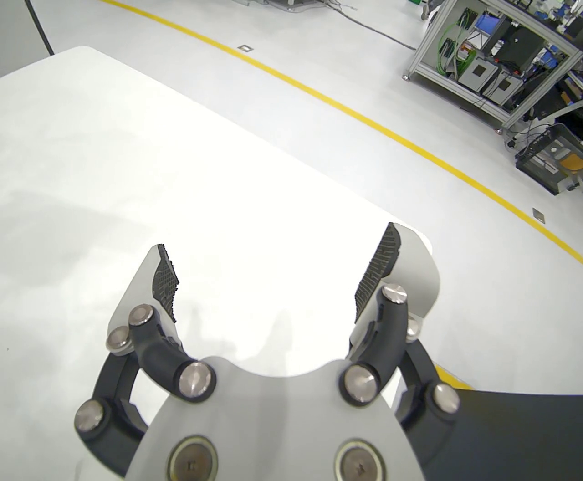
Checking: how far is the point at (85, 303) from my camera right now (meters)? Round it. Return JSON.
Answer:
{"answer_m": 0.3}
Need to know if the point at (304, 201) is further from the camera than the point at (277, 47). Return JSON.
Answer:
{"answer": false}
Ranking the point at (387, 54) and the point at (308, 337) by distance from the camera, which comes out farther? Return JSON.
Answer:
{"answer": "point at (387, 54)"}
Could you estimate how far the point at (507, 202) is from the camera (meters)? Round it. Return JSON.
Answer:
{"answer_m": 1.5}
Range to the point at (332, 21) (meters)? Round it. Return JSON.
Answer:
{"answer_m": 2.8}
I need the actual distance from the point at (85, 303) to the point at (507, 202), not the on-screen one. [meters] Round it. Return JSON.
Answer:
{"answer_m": 2.4}
